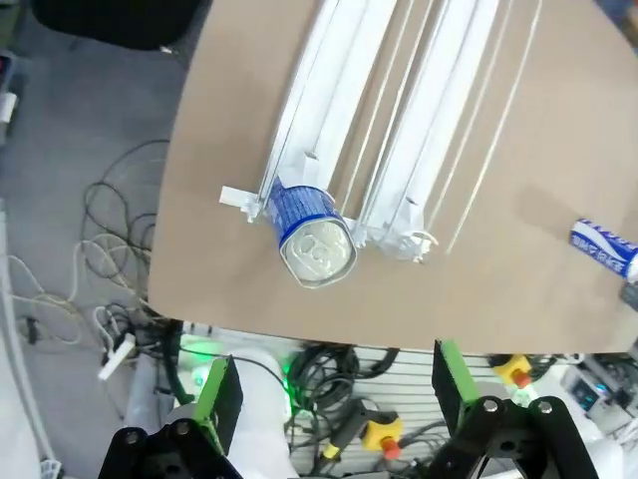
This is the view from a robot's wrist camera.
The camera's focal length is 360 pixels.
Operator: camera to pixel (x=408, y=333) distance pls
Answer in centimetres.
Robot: about 48.7 centimetres
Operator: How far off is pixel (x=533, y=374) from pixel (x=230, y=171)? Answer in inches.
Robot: about 35.5 inches
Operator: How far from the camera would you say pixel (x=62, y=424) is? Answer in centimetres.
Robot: about 152.1 centimetres
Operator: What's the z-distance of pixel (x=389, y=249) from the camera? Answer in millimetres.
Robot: about 403 millimetres
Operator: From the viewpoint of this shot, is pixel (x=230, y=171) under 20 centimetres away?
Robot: nope
